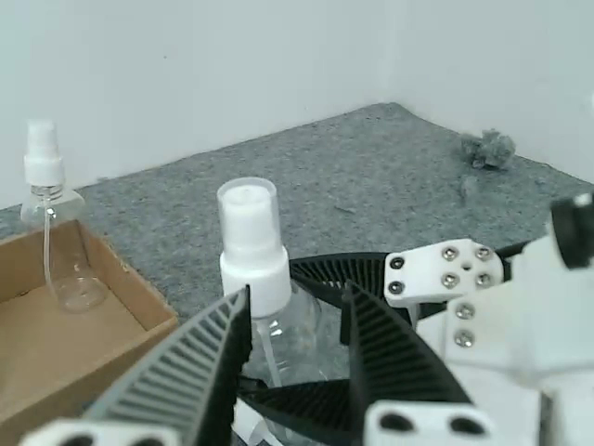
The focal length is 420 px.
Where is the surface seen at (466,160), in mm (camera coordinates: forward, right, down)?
(631, 257, -97)

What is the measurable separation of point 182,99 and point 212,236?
20.8 centimetres

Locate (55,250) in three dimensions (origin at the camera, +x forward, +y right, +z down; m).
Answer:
(0.350, -0.200, 0.021)

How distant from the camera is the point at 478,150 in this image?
0.602 m

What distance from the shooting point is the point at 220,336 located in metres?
0.105

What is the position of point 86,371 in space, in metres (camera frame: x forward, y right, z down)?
(0.232, -0.115, 0.081)

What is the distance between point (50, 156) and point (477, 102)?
63.9 cm

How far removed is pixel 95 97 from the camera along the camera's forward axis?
0.464 metres

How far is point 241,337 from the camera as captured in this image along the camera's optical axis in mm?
117

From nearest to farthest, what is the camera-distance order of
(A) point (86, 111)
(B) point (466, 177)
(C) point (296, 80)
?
(A) point (86, 111) → (B) point (466, 177) → (C) point (296, 80)

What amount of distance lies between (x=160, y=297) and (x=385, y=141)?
0.487 metres

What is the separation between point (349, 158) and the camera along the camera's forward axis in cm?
61.2

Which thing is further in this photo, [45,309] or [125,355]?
[45,309]

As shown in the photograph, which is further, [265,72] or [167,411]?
[265,72]

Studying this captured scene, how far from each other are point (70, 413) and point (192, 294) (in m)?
0.143

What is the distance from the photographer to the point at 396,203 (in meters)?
0.519

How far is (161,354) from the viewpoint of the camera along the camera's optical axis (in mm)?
98

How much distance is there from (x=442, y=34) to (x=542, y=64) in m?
0.170

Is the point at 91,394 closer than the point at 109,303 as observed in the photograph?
Yes

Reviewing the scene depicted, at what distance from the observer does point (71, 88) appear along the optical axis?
1.454 feet

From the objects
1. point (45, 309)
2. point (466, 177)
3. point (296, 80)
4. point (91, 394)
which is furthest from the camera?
point (296, 80)

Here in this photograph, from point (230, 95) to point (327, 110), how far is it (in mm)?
211

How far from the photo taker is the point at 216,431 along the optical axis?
8.8 cm
